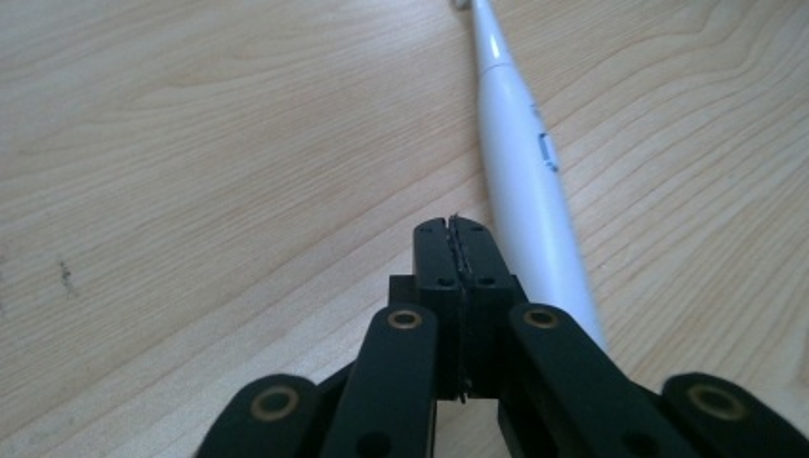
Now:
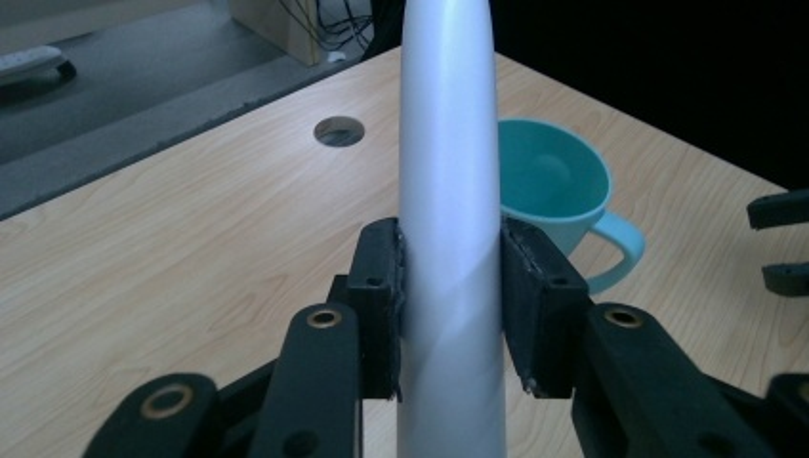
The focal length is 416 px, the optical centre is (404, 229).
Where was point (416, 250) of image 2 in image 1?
moved
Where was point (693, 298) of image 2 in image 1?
out of view
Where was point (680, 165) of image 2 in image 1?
out of view
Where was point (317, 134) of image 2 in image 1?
out of view
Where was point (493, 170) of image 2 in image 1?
moved
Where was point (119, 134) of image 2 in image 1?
out of view
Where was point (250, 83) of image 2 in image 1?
out of view
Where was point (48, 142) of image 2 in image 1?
out of view
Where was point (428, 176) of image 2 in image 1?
moved
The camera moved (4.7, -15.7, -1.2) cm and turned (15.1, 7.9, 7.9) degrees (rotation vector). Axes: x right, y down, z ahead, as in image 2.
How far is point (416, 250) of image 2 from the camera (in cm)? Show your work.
Same point in image 1: it moved, so can't triangulate
Depth by eye: about 9.3 cm
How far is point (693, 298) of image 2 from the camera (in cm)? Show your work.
Same point in image 1: out of view, so can't triangulate
Depth by eye: about 29.8 cm
